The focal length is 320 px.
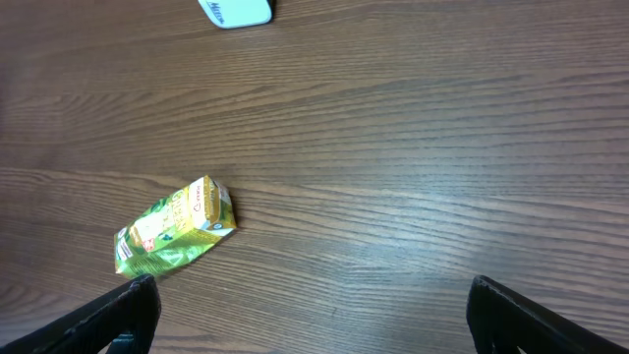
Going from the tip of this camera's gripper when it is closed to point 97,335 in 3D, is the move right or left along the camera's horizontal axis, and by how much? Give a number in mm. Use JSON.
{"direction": "left", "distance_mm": 47}

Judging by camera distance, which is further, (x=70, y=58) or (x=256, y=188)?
(x=70, y=58)

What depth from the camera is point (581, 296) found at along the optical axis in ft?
0.81

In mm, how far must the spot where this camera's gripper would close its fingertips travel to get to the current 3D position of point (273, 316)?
244

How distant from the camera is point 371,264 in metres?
0.30

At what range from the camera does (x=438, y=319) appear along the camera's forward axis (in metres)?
0.27

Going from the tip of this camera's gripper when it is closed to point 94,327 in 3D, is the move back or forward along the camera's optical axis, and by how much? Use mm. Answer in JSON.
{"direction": "back", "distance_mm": 27}

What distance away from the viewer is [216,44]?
1.428 feet

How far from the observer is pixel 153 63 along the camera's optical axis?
463 millimetres

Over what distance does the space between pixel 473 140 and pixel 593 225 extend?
11.4 centimetres

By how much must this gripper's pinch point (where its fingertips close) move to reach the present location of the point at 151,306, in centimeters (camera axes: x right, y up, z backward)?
(-4.6, -0.3, 0.4)

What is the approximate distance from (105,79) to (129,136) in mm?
124

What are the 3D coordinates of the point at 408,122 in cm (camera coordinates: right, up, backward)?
(9.9, 5.4, -32.4)

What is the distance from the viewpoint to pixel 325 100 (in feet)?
1.18

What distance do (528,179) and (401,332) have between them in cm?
17.4

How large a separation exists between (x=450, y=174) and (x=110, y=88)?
48.7 centimetres

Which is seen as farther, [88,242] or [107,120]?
[107,120]

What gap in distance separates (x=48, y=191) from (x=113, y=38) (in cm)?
25.5

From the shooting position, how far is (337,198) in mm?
325

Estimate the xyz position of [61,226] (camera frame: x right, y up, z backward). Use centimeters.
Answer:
(-34.4, -7.0, -43.4)

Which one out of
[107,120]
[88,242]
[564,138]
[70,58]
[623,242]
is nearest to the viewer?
[623,242]

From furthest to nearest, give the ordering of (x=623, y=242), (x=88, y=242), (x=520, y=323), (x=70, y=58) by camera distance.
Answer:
(x=70, y=58) → (x=88, y=242) → (x=623, y=242) → (x=520, y=323)

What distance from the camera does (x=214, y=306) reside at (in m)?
0.34

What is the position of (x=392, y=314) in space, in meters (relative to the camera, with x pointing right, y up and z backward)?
(0.072, -0.123, -0.281)

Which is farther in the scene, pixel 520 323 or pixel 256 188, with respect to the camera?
pixel 256 188

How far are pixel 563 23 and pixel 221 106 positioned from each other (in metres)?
0.38

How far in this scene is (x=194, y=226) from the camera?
311 mm
